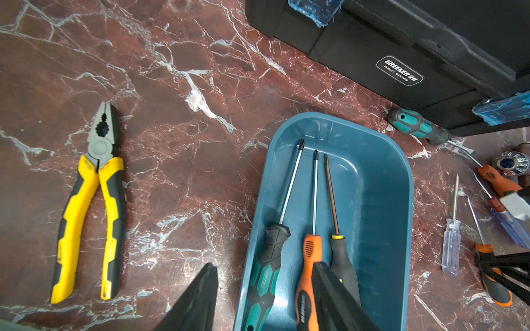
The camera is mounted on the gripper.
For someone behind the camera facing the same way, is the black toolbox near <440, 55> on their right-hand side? yes
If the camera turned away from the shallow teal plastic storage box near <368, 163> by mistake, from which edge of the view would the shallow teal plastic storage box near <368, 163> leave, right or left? right
